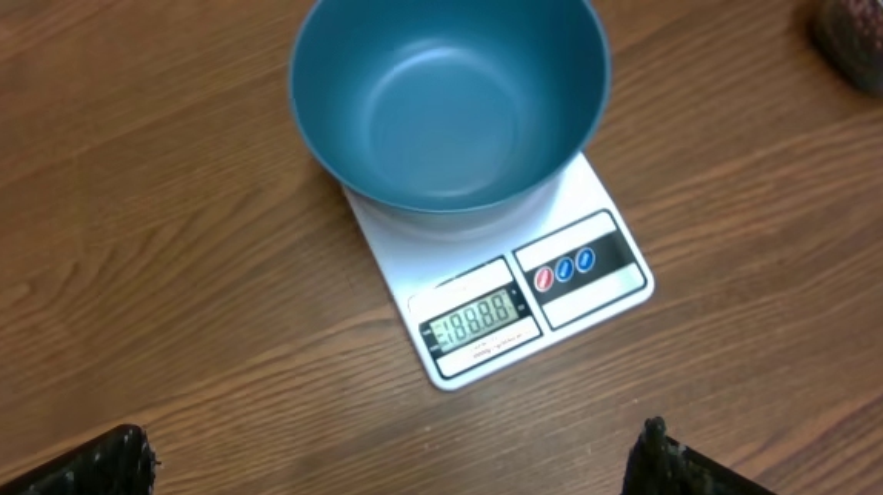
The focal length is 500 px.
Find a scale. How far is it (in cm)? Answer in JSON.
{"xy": [511, 274], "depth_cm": 31.2}
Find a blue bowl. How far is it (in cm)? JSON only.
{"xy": [449, 89], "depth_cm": 32.8}
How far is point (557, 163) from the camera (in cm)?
26.7
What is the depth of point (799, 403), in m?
0.297
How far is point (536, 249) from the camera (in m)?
0.314
